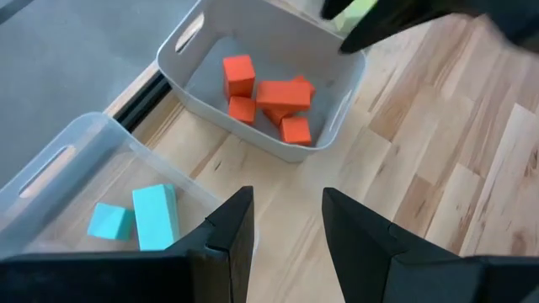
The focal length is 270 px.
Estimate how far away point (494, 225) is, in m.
0.34
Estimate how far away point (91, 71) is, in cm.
126.6
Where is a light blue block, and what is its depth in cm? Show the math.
Location: (113, 218)
Edges: (107, 238), (115, 205)
Apparent size = √((115 - 107)² + (238 - 205)²) = 34 px
True size ≈ 3.1 cm
Distance from the camera = focal length × true size / apparent size = 270 × 3.1 / 34 = 24.6 cm
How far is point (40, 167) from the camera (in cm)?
23.1
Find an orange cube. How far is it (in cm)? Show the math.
Location: (240, 76)
Edges: (238, 56), (240, 96)
Apparent size = √((240 - 238)² + (96 - 56)²) = 40 px
True size ≈ 4.4 cm
Distance from the camera = focal length × true size / apparent size = 270 × 4.4 / 40 = 29.7 cm
